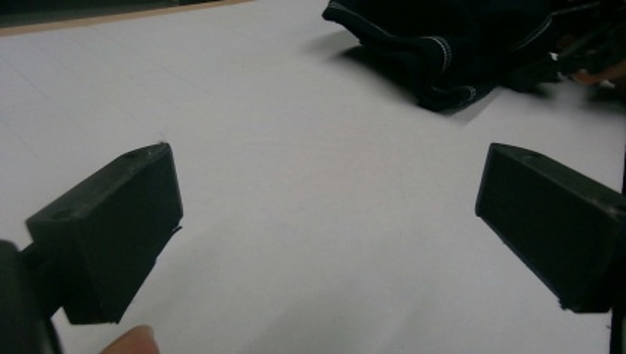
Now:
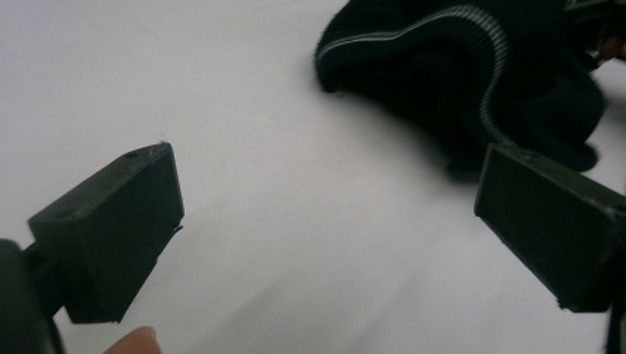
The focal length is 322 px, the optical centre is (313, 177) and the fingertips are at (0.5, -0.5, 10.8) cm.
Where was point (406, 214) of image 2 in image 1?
[411, 218]
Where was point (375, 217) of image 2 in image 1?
[383, 221]
